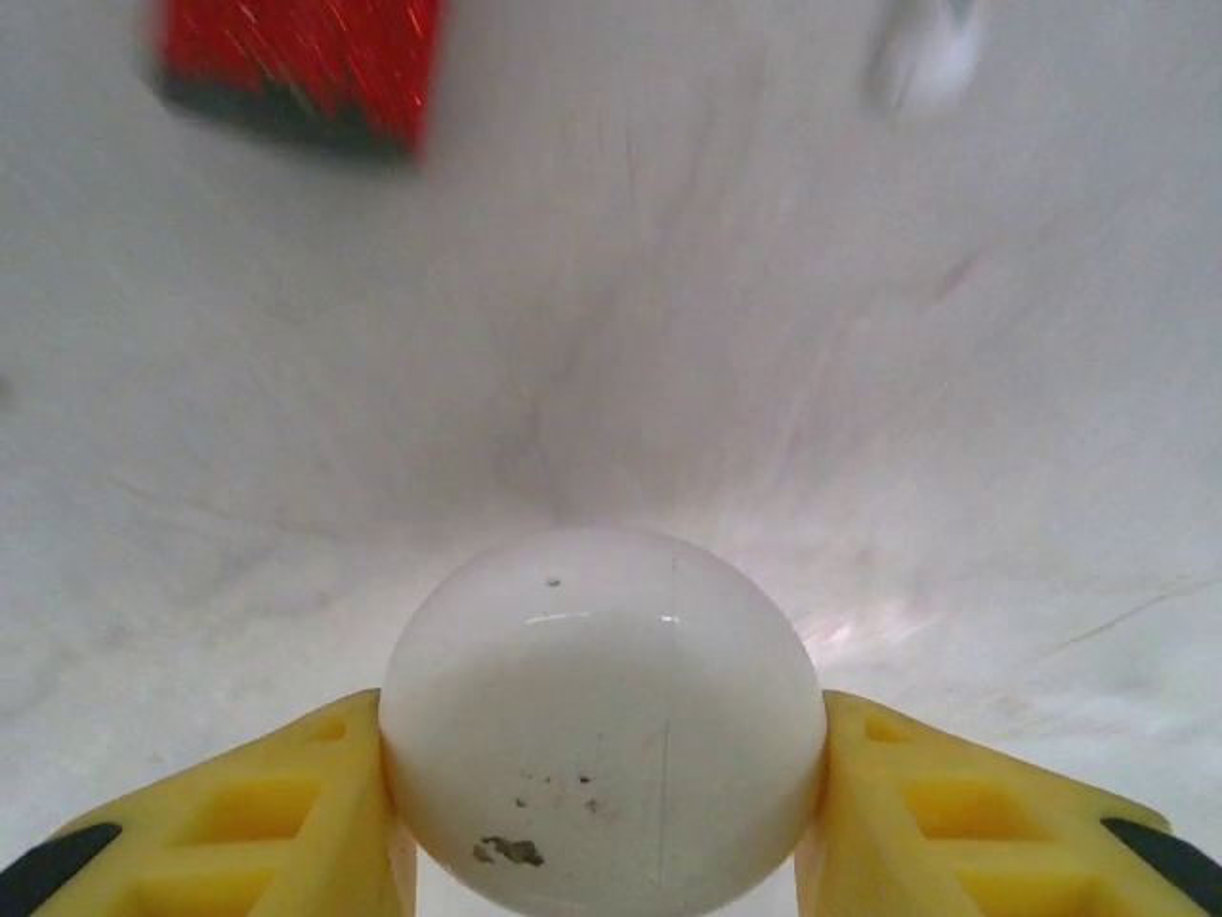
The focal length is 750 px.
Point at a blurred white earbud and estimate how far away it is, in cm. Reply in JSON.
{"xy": [930, 48], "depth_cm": 13.8}
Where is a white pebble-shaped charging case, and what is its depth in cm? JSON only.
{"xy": [602, 717], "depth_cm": 7.3}
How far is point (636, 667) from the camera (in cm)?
7.2
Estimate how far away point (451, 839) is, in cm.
7.6
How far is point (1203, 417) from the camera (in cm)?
15.3
